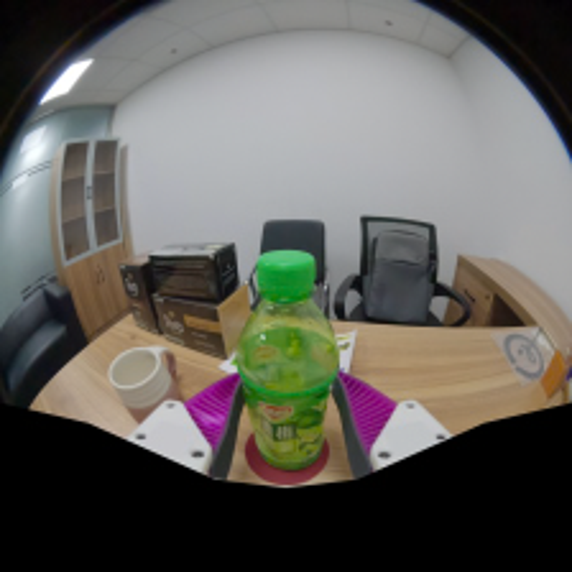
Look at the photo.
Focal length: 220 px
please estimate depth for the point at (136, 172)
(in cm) 156.5 centimetres.
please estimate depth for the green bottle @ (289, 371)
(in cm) 9.9 centimetres.
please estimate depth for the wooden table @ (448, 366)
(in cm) 27.1 centimetres.
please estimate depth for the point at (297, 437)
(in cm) 12.5 centimetres.
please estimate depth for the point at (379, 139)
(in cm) 108.1 centimetres.
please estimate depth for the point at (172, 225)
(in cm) 168.1 centimetres.
